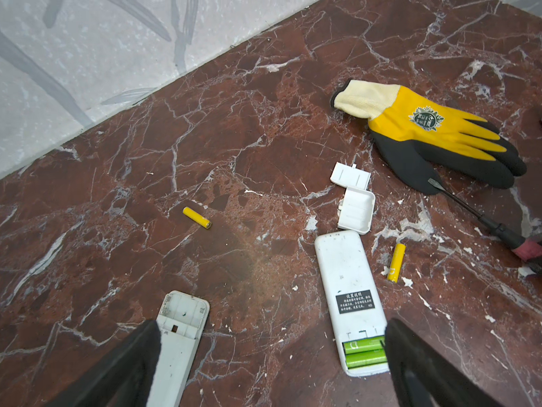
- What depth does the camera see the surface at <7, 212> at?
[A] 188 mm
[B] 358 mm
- [B]
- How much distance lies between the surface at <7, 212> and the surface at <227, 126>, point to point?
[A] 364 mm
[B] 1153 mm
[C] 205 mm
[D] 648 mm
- [A]
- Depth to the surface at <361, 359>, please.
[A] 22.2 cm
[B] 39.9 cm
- [A]
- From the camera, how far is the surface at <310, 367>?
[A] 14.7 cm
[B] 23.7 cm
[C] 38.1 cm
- [B]
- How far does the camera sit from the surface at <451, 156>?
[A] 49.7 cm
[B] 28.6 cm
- [B]
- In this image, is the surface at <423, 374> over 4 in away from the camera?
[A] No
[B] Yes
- [A]
